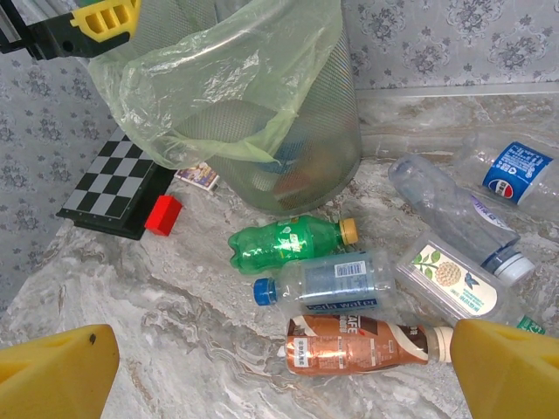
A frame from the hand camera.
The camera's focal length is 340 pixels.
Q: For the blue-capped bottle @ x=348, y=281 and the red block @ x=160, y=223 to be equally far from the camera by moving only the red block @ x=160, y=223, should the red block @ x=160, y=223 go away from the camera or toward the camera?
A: Toward the camera
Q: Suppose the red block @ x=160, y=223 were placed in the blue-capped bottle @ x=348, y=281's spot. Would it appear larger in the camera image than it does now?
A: Yes
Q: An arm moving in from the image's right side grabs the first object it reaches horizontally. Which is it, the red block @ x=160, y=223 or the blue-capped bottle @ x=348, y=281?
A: The blue-capped bottle
